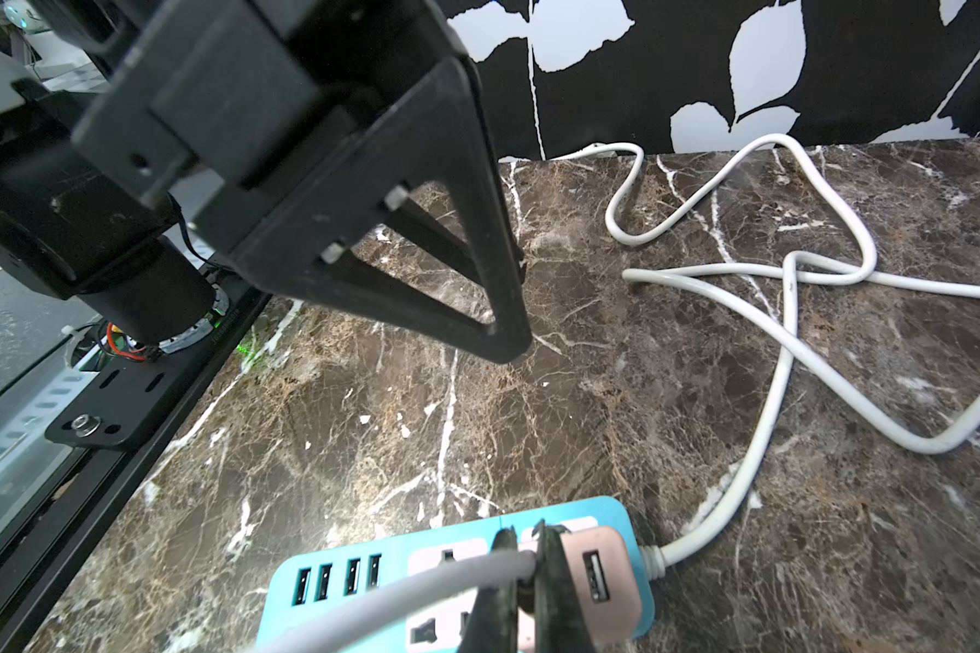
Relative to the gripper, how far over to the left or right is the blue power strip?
8.7 cm left
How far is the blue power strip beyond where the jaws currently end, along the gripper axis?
3.4 cm
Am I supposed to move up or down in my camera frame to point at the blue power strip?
Down
